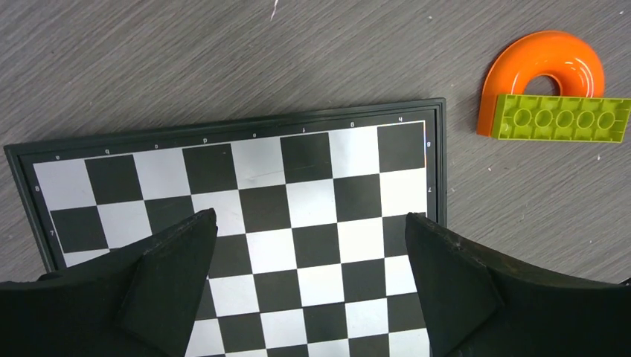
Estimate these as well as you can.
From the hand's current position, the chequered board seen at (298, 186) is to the left.
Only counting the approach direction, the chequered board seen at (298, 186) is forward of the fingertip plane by 7.0 centimetres.
